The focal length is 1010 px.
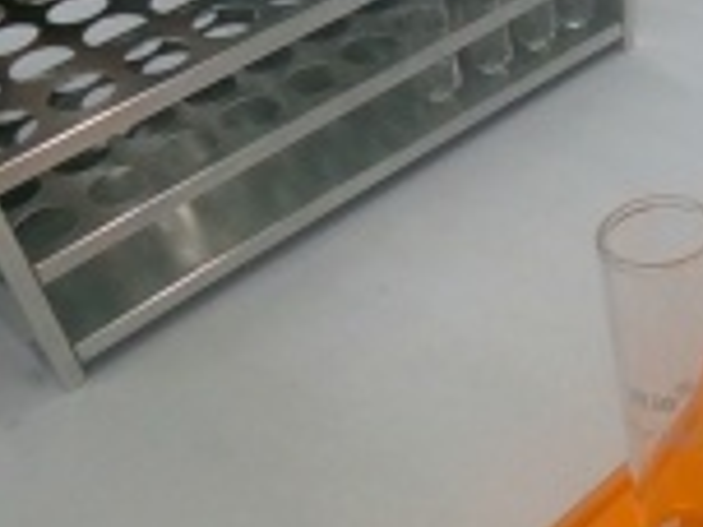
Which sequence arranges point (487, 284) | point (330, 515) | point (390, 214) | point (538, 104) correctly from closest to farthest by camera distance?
point (330, 515), point (487, 284), point (390, 214), point (538, 104)

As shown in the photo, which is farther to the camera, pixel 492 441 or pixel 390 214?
pixel 390 214

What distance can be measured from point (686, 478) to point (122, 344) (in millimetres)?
196

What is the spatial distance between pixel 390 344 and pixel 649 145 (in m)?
0.119

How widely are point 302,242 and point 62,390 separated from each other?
87 mm

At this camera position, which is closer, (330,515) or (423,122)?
(330,515)

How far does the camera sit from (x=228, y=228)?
0.306m

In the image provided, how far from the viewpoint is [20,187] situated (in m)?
0.280

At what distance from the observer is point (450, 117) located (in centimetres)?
34.3

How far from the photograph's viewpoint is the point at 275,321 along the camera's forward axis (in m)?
0.298

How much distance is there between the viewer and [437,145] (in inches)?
13.48

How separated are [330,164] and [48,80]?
0.293ft

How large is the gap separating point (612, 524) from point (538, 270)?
0.135 meters

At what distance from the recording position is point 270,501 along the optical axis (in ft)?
0.810

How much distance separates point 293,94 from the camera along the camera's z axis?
1.007 feet

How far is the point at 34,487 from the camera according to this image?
0.263m

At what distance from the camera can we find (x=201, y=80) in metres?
0.274

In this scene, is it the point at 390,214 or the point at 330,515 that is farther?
the point at 390,214

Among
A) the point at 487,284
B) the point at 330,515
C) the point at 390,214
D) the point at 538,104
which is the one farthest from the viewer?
the point at 538,104

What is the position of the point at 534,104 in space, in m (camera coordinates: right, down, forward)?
(0.066, -0.056, 0.365)

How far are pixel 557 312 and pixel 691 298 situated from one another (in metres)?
0.160

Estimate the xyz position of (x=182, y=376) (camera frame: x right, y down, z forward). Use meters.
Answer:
(-0.048, 0.033, 0.287)

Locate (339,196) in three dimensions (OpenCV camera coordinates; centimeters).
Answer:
(-0.3, -2.1, 32.6)
